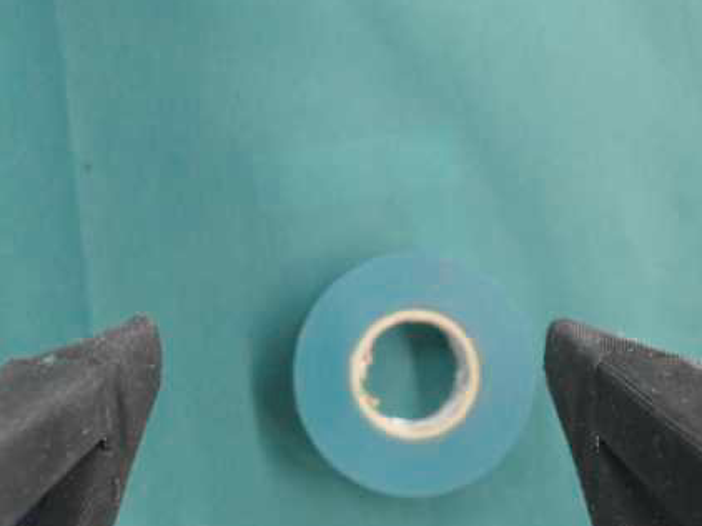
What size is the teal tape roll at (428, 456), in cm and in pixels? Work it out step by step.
Physical size ≈ 7.0 cm
Opposite edges: (385, 491), (443, 260)
Size in the image = √((443 - 385)² + (491 - 260)²) = 238 px
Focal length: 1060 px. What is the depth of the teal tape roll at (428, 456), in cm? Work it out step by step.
Depth = focal length · physical size / size in the image = 1060 · 7.0 / 238 = 31.2 cm
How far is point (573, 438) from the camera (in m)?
0.15
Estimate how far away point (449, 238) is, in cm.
32.9
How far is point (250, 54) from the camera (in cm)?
32.3
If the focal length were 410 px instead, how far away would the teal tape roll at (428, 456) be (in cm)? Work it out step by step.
Depth = focal length · physical size / size in the image = 410 · 7.0 / 238 = 12.1 cm
